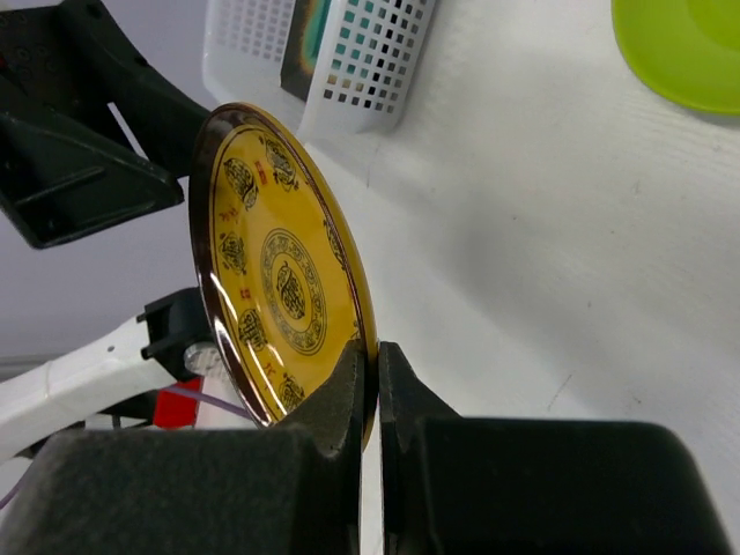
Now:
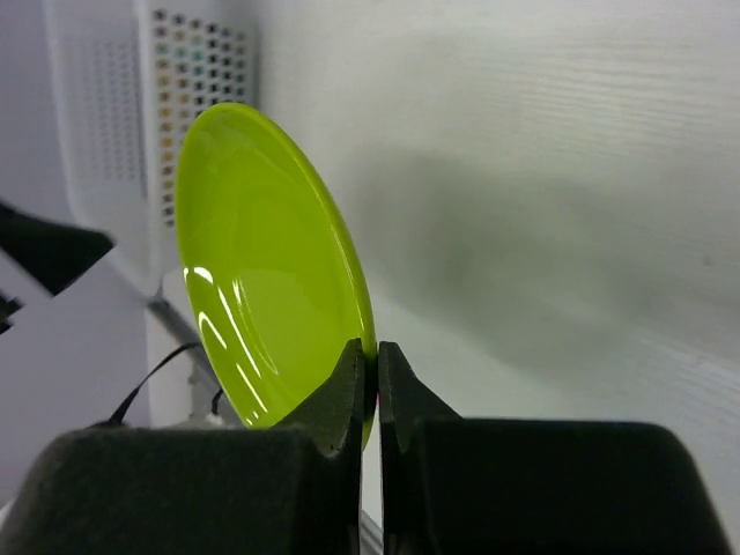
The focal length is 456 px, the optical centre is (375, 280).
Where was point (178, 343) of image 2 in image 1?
hidden
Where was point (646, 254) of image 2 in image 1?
out of view
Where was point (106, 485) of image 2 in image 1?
on the gripper
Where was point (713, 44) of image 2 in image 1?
out of view
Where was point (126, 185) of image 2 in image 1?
[260, 64]
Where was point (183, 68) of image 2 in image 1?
out of view
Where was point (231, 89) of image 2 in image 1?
out of view
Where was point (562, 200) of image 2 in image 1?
out of view
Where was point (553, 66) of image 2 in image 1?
out of view
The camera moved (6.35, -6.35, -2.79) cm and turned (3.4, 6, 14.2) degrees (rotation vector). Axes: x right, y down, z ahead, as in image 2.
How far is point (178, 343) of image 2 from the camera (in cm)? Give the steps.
Match in image 1: hidden, so can't triangulate
Depth by eye ≈ 63.1 cm
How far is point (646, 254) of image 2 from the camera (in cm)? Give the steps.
Match in image 1: out of view, so can't triangulate
Depth by eye ≈ 18.6 cm
